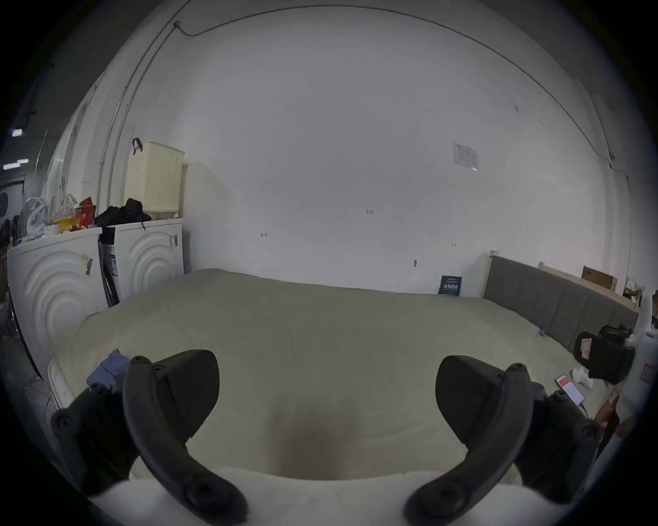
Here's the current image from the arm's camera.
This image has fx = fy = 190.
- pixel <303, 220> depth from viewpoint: 113 cm
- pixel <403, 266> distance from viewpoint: 116 cm
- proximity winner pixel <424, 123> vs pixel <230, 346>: Pixel <230, 346>
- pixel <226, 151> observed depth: 104 cm
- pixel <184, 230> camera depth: 117 cm
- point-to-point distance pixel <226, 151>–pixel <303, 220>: 73 cm
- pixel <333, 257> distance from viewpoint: 117 cm
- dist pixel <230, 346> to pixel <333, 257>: 80 cm
